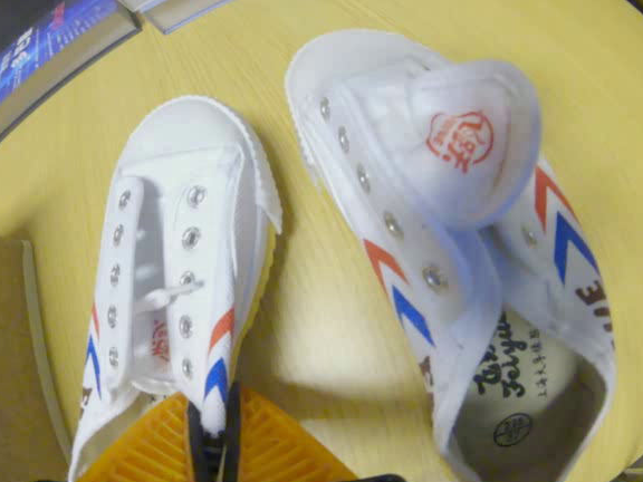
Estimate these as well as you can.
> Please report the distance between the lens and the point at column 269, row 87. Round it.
roughly 20 cm
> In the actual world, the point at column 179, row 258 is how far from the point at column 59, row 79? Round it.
roughly 28 cm
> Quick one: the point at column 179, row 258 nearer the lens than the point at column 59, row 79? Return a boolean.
true
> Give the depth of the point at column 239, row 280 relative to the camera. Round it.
roughly 12 cm
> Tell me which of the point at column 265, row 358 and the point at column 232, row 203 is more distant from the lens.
the point at column 265, row 358
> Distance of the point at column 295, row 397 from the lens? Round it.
roughly 15 cm
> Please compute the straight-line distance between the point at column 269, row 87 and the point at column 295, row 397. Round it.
roughly 19 cm
